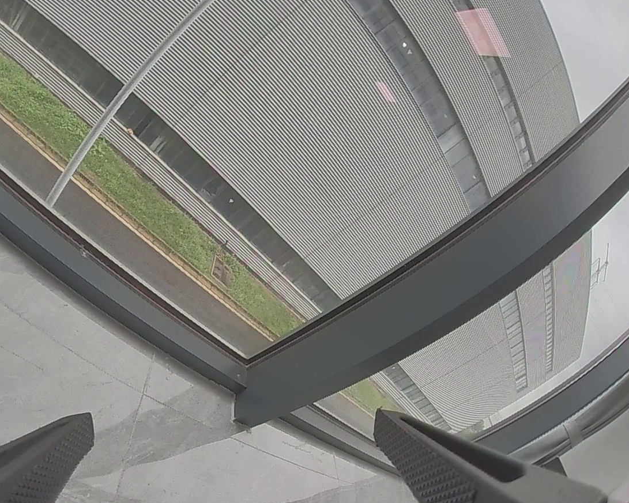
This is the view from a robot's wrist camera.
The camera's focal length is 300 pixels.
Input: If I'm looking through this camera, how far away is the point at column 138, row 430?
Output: Close to 39.6 cm.
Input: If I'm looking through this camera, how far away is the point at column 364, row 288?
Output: Close to 68.5 cm.
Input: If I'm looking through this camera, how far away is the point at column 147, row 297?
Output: Close to 54.8 cm.
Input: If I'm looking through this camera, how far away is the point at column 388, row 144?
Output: Close to 61.5 cm.
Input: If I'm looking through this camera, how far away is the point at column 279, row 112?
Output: Close to 53.6 cm.
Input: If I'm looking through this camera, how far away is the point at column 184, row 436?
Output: Close to 47.2 cm.
